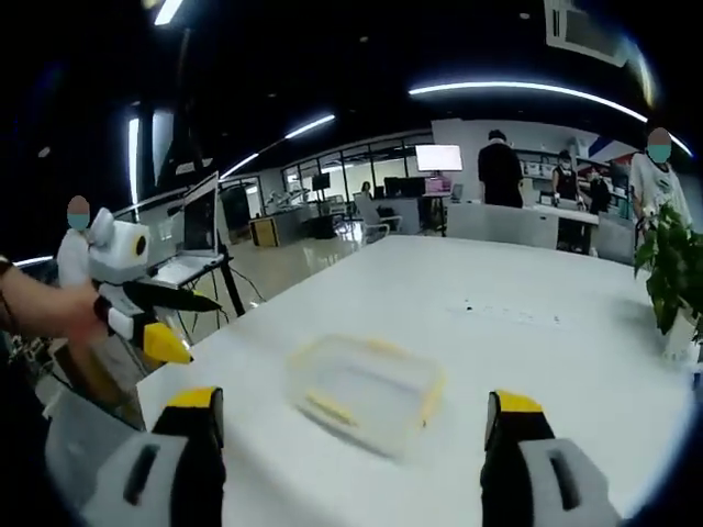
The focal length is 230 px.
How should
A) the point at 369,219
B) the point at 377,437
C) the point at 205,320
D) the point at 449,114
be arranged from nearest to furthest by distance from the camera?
the point at 377,437 < the point at 205,320 < the point at 369,219 < the point at 449,114

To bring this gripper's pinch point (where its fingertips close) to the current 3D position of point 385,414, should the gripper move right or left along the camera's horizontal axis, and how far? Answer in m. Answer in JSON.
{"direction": "right", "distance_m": 0.030}

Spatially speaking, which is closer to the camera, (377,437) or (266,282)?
(377,437)

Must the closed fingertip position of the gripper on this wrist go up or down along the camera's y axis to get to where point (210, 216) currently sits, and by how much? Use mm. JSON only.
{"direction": "up", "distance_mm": 246}

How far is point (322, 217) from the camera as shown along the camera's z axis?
4810 millimetres

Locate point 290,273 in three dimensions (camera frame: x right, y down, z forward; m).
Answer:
(-0.862, -0.128, 3.136)

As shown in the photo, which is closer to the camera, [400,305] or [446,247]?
[400,305]

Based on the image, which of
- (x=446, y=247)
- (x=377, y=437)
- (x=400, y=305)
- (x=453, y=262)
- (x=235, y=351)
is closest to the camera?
(x=377, y=437)

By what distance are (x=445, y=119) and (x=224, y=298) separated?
5226 millimetres

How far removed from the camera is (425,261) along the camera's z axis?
2.462 feet

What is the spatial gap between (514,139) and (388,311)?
4.94 meters

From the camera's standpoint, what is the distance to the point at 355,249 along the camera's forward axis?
12.494 feet

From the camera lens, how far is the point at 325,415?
0.27 meters

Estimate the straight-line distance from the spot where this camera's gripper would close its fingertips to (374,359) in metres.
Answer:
0.25

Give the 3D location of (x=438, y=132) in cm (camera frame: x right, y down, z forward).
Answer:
(181.5, -318.7, 387.8)

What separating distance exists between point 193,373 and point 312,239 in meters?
4.77

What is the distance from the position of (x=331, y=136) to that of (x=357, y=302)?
19.215 ft

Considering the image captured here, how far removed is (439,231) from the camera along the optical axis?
387.5 centimetres

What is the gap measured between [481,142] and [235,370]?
5.13 m

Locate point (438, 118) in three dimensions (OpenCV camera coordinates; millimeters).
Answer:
(1854, -3563, 3796)

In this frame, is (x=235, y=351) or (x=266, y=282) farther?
(x=266, y=282)

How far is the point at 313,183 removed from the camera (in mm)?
4444

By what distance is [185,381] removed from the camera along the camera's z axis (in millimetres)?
333

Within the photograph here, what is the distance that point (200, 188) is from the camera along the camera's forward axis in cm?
57.9

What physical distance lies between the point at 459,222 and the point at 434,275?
1.648ft

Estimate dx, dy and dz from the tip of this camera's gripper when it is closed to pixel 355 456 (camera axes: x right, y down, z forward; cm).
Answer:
(-0.8, 14.0, 8.1)

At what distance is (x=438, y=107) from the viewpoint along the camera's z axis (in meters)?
3.34
